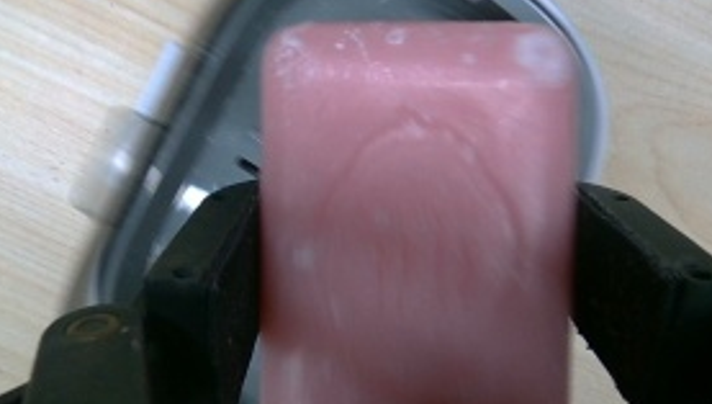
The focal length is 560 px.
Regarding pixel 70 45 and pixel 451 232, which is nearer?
pixel 451 232

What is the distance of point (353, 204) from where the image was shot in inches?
3.07

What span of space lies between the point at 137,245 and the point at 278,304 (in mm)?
66

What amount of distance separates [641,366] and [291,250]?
0.050 m

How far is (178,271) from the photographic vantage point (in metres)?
0.071

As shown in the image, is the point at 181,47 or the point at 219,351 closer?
the point at 219,351

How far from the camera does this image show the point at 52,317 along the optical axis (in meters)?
0.179

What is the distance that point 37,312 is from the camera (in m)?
0.179

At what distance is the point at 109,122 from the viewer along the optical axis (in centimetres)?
16.4

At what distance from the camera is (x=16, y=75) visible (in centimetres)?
16.2

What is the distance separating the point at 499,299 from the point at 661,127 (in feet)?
0.366

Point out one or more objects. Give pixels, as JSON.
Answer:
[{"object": "shiny metal soap dish", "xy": [147, 189]}]

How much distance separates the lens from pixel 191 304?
6.9 cm

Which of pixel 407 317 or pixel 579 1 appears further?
pixel 579 1

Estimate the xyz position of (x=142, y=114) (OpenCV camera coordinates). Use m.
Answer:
(-0.063, -0.026, 0.163)

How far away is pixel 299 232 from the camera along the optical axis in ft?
0.260

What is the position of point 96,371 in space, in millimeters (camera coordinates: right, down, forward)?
(-28, 18, 60)

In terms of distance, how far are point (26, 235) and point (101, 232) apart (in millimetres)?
23
